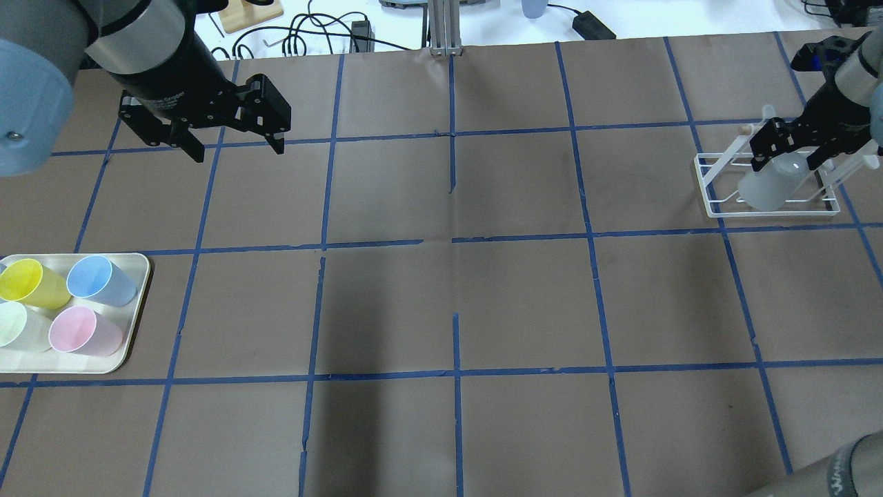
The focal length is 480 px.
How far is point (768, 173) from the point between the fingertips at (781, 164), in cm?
3.0
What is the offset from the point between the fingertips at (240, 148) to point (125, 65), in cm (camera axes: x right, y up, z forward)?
-0.8, 2.4, -18.4
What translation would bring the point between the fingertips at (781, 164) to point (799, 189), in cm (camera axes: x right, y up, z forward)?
12.8, -2.2, 13.6
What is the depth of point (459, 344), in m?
0.804
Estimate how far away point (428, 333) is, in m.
0.813
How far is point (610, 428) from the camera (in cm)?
74.0
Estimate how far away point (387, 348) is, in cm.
80.6
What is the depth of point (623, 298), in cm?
82.6
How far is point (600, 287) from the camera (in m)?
0.830
